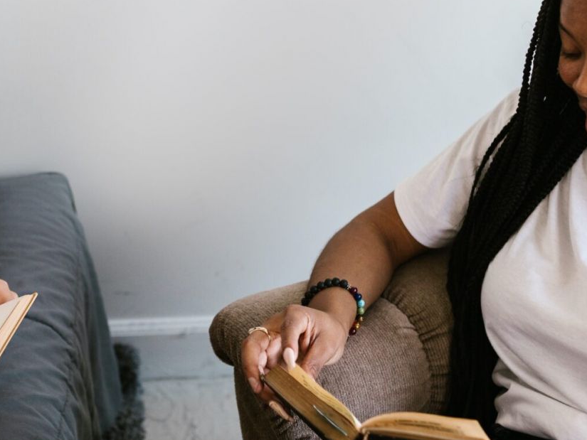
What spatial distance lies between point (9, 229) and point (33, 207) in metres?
0.08

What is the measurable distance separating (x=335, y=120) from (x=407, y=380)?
0.69 meters

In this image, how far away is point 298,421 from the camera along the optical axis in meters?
1.23

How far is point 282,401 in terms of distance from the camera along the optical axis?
3.85 ft

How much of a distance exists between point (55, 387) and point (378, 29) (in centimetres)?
83

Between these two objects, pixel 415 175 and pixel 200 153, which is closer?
pixel 415 175

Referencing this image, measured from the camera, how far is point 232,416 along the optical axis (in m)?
2.05

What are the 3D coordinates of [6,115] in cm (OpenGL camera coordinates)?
(-51, 19, -178)

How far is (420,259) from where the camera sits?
1.41m

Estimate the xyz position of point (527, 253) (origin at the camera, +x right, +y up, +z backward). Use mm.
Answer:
(267, -38, -1242)

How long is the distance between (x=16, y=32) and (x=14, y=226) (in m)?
0.34

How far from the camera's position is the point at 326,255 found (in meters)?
1.35

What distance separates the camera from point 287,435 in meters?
1.23

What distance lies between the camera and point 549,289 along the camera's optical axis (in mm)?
1213

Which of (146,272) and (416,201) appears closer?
(416,201)

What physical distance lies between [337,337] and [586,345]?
27cm

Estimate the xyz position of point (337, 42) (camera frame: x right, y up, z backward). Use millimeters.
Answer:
(73, 303, -1779)

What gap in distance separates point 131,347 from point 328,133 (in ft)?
2.06

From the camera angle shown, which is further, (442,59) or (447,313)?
(442,59)

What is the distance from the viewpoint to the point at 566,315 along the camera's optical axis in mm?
1182

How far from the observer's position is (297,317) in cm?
122
